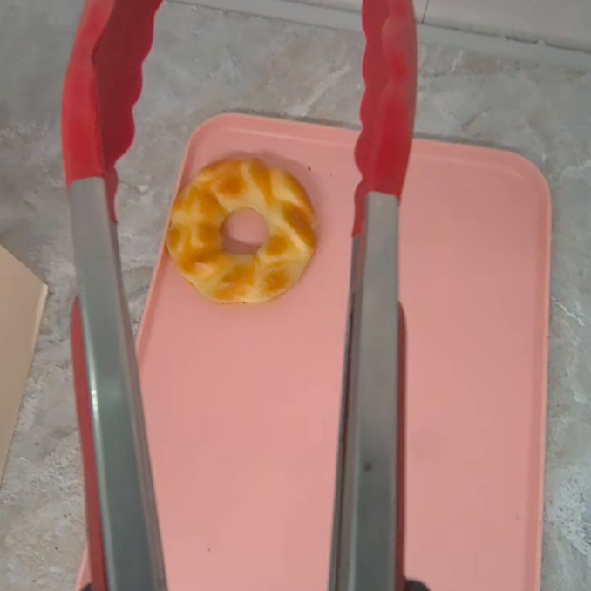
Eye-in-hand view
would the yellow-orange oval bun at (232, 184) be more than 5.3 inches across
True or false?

false

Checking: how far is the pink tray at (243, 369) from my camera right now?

Along the camera's viewing axis, the pink tray at (243, 369) is 15.7 inches out.

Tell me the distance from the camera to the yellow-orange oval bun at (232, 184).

Relative to the camera, the yellow-orange oval bun at (232, 184) sits at a depth of 16.4 inches.

